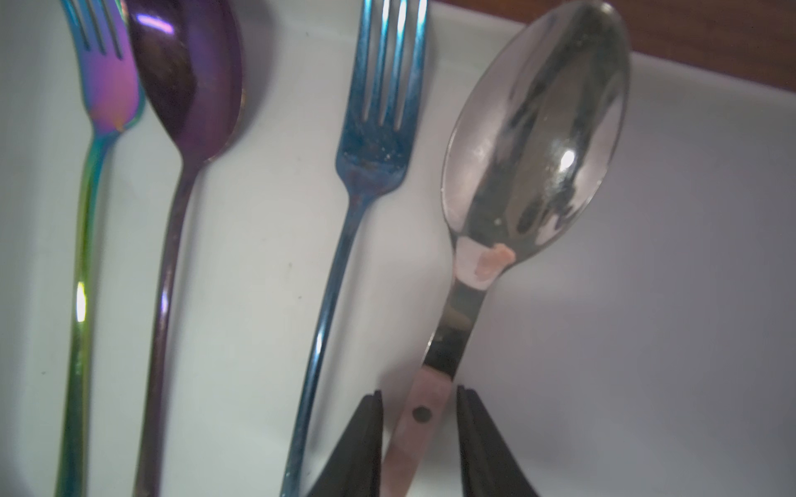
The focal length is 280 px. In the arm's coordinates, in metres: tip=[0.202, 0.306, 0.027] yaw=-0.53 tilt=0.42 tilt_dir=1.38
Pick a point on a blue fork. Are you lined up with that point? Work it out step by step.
Blue fork: pixel (377, 140)
Going straight down, the gripper lands at: (410, 408)
Error right in the image ≈ -0.011 m
Error up in the image ≈ 0.084 m
Image right, in the arm's axes = (cos(yaw), sin(yaw)) = (cos(-0.53), sin(-0.53)) = (0.863, -0.506)
Image up, in the arm's axes = (-sin(yaw), cos(yaw)) = (0.506, 0.863)
Move = error right * image right + error up * image up = -0.011 * (0.863, -0.506) + 0.084 * (0.506, 0.863) = (0.033, 0.078) m
New position = tip + move = (0.202, 0.306) + (0.033, 0.078) = (0.235, 0.384) m
Distance to move = sqrt(0.033^2 + 0.078^2) = 0.085 m
Lined up (within 0.02 m)? 0.085 >= 0.02, so no
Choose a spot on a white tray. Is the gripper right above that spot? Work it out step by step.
White tray: pixel (628, 366)
Going straight down, the gripper lands at: (410, 408)
Error right in the image ≈ 0.071 m
Error up in the image ≈ 0.016 m
Image right, in the arm's axes = (cos(yaw), sin(yaw)) = (cos(-0.53), sin(-0.53)) = (0.863, -0.506)
Image up, in the arm's axes = (-sin(yaw), cos(yaw)) = (0.506, 0.863)
Move = error right * image right + error up * image up = 0.071 * (0.863, -0.506) + 0.016 * (0.506, 0.863) = (0.069, -0.022) m
New position = tip + move = (0.202, 0.306) + (0.069, -0.022) = (0.271, 0.284) m
Distance to move = sqrt(0.069^2 + (-0.022)^2) = 0.072 m
Lined up (within 0.02 m)? 0.072 >= 0.02, so no
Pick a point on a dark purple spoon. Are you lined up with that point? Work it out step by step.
Dark purple spoon: pixel (183, 33)
Going straight down, the gripper lands at: (410, 408)
Error right in the image ≈ -0.066 m
Error up in the image ≈ 0.110 m
Image right, in the arm's axes = (cos(yaw), sin(yaw)) = (cos(-0.53), sin(-0.53)) = (0.863, -0.506)
Image up, in the arm's axes = (-sin(yaw), cos(yaw)) = (0.506, 0.863)
Move = error right * image right + error up * image up = -0.066 * (0.863, -0.506) + 0.110 * (0.506, 0.863) = (-0.001, 0.128) m
New position = tip + move = (0.202, 0.306) + (-0.001, 0.128) = (0.201, 0.434) m
Distance to move = sqrt((-0.001)^2 + 0.128^2) = 0.128 m
Lined up (within 0.02 m)? 0.128 >= 0.02, so no
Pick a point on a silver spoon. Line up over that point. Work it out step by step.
Silver spoon: pixel (537, 197)
Going straight down, the gripper lands at: (410, 408)
Error right in the image ≈ 0.036 m
Error up in the image ≈ 0.065 m
Image right, in the arm's axes = (cos(yaw), sin(yaw)) = (cos(-0.53), sin(-0.53)) = (0.863, -0.506)
Image up, in the arm's axes = (-sin(yaw), cos(yaw)) = (0.506, 0.863)
Move = error right * image right + error up * image up = 0.036 * (0.863, -0.506) + 0.065 * (0.506, 0.863) = (0.064, 0.038) m
New position = tip + move = (0.202, 0.306) + (0.064, 0.038) = (0.266, 0.344) m
Distance to move = sqrt(0.064^2 + 0.038^2) = 0.074 m
Lined up to begin with (within 0.02 m)? 0.074 >= 0.02, so no
